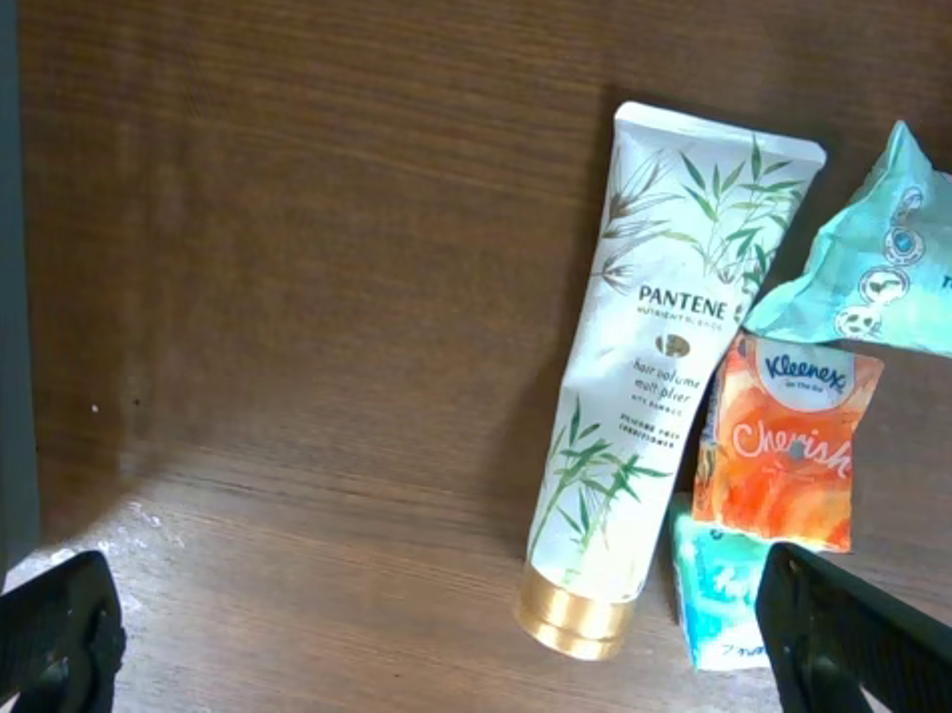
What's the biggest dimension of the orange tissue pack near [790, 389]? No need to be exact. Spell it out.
seven centimetres

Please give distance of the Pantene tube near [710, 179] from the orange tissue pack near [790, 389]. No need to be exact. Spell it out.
eight centimetres

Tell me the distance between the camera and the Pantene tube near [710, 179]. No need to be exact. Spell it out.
twenty-three centimetres

